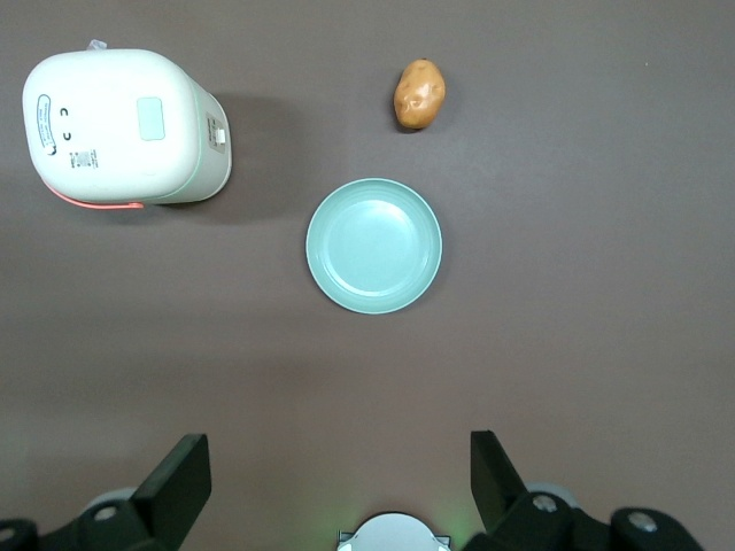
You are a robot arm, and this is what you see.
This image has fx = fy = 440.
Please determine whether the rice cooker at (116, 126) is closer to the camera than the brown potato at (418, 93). yes
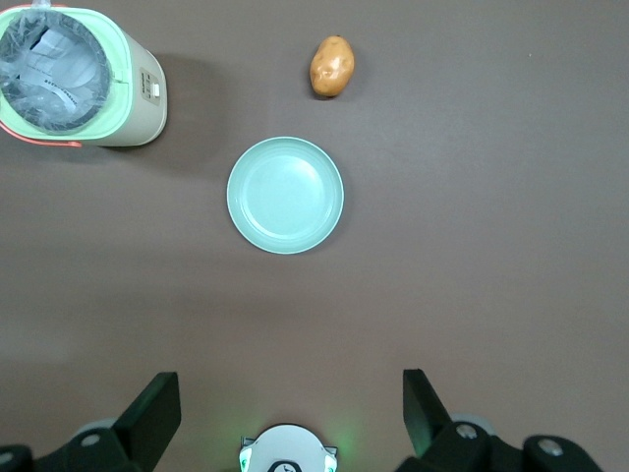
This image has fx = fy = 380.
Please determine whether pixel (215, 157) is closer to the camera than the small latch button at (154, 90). no
